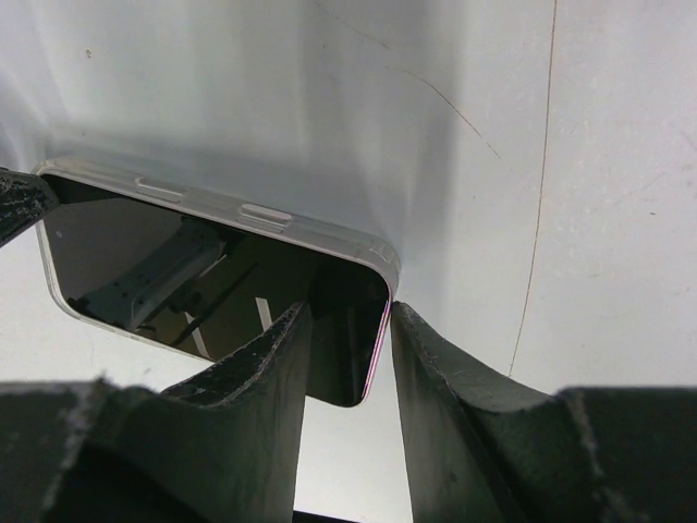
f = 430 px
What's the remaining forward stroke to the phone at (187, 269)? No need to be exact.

0.02 metres

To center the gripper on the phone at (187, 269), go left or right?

left

